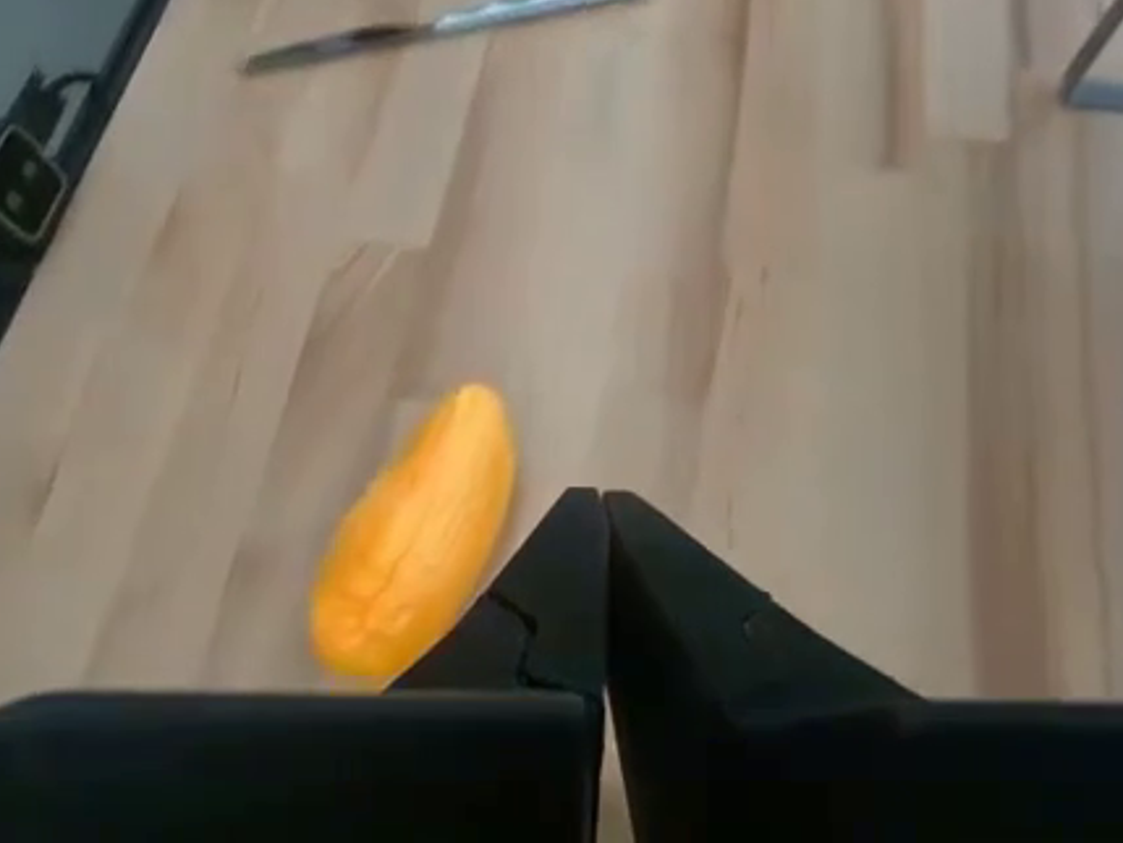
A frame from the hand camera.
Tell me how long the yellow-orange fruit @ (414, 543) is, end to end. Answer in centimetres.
11.4
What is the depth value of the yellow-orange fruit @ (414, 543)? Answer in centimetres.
30.4
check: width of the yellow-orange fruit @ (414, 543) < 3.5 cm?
no
